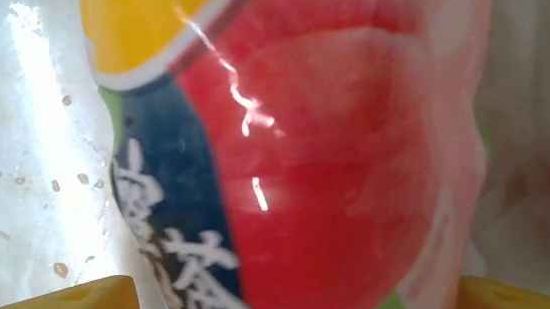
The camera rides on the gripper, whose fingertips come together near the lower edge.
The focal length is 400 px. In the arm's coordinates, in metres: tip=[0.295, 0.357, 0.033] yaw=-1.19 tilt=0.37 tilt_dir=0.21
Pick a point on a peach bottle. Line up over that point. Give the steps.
Peach bottle: at (320, 152)
Spot straight below the gripper: (292, 295)
Offset right in the image ≈ 0.001 m
Offset up in the image ≈ 0.037 m
Image right, in the arm's axes = (cos(yaw), sin(yaw)) = (cos(-1.19), sin(-1.19)) = (0.372, -0.928)
Image up, in the arm's axes = (-sin(yaw), cos(yaw)) = (0.928, 0.372)
Move = offset right × image right + offset up × image up = 0.001 × (0.372, -0.928) + 0.037 × (0.928, 0.372) = (0.035, 0.013) m
New position = tip + move = (0.295, 0.357) + (0.035, 0.013) = (0.330, 0.370) m
Distance to move = √(0.035² + 0.013²) = 0.037 m
Lined up before moving (within 0.02 m)? 0.037 ≥ 0.02, so no
